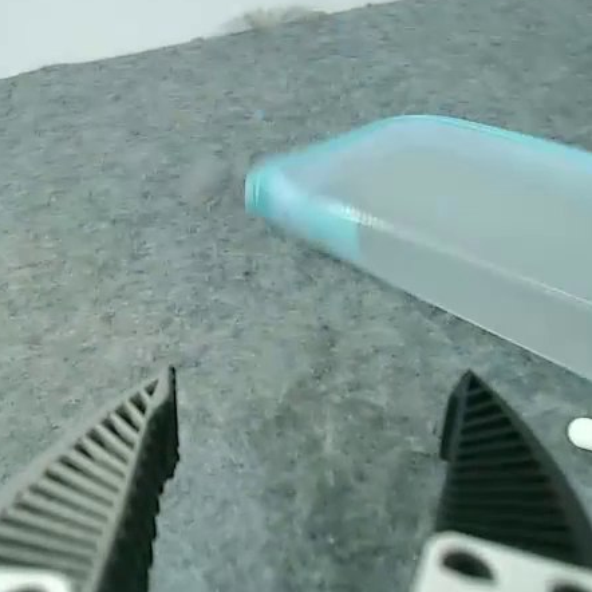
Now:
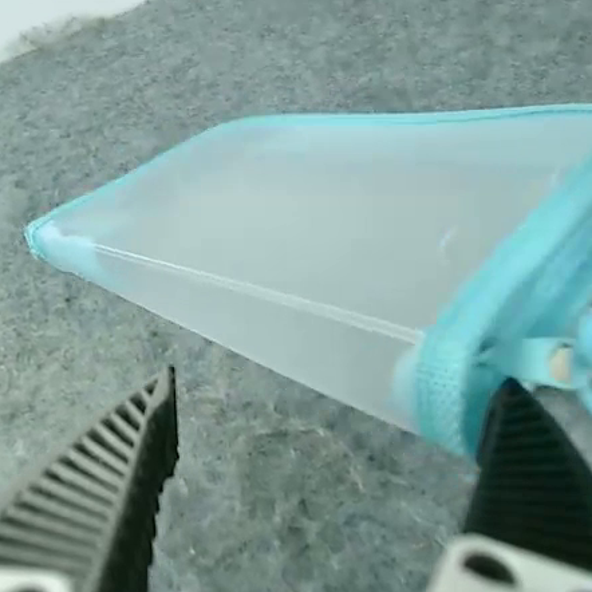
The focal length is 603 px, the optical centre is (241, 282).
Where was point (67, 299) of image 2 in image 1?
[246, 272]
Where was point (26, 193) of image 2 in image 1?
[222, 164]
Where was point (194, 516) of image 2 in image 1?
[337, 511]
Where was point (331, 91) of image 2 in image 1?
[546, 134]
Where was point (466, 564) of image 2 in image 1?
on the gripper
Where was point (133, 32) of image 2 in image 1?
[349, 33]
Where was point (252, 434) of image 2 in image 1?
[407, 451]
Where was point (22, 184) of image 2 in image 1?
[220, 155]
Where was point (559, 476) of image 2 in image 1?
on the gripper
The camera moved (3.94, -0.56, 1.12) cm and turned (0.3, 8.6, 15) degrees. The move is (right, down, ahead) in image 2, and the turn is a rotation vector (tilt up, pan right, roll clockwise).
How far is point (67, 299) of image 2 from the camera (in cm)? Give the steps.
Same point in image 1: (246, 272)
Lens distortion: small
With the camera's turn undone = (246, 272) rotated by (-0.3, -8.6, -15) degrees = (154, 286)
Shift in x = 154 - 67 = 87 px
Pixels from centre = 154 - 241 = -87 px
Depth = (focal length * move right - pixels from centre * move ahead) / shift = (603 * 3.94 - (-87) * 1.12) / 87 = (2375.82 - (-97.44)) / 87 = 2473.26 / 87 = 28.4 cm
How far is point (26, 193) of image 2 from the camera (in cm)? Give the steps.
Same point in image 1: (222, 164)
Lens distortion: small
With the camera's turn undone = (222, 164) rotated by (-0.3, -8.6, -15) degrees = (101, 186)
Shift in x = 101 - 26 = 75 px
Pixels from centre = 101 - 241 = -140 px
Depth = (focal length * move right - pixels from centre * move ahead) / shift = (603 * 3.94 - (-140) * 1.12) / 75 = (2375.82 - (-156.8)) / 75 = 2532.62 / 75 = 33.8 cm
